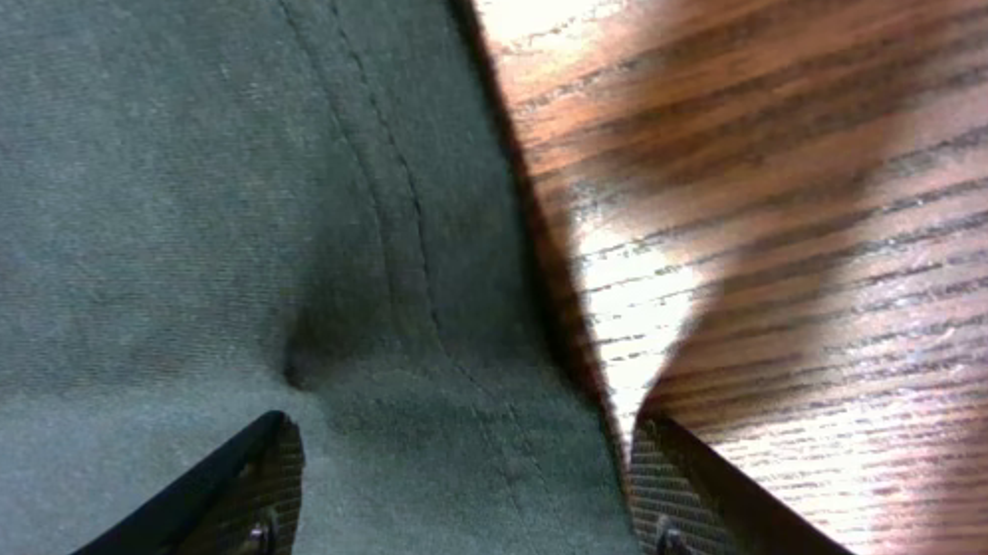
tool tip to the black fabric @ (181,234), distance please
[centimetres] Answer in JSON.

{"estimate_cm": 5.2}

